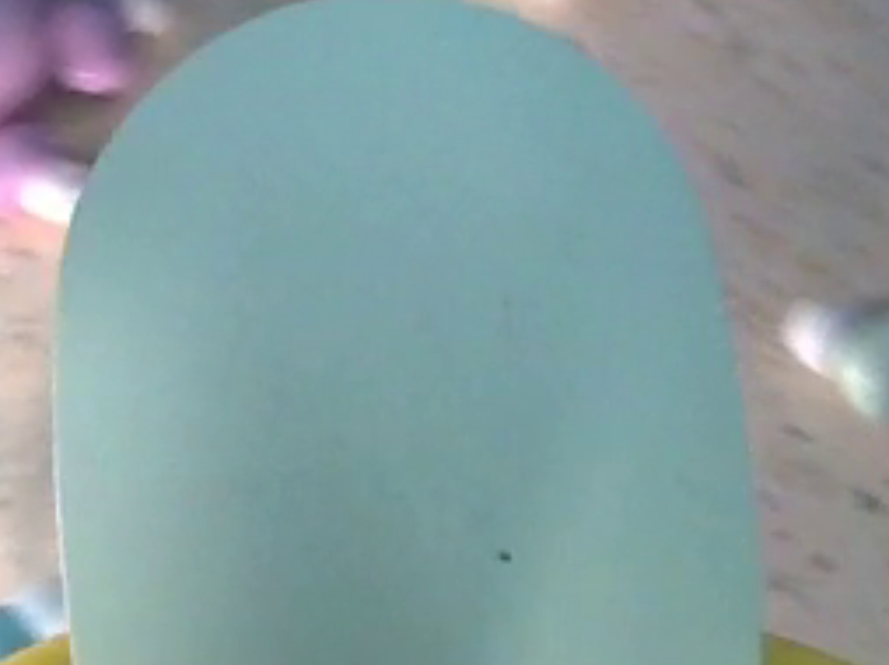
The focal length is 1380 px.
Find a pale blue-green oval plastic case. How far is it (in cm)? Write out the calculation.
Location: (411, 488)
Edge pixels: (65, 540), (751, 470)
Apparent size = √((751 - 65)² + (540 - 470)²) = 690 px
True size ≈ 4.0 cm
Distance = focal length · true size / apparent size = 1380 · 4.0 / 690 = 8.0 cm
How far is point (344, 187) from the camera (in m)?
0.081
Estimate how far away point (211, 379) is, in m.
0.079
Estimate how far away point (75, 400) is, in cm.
8.0
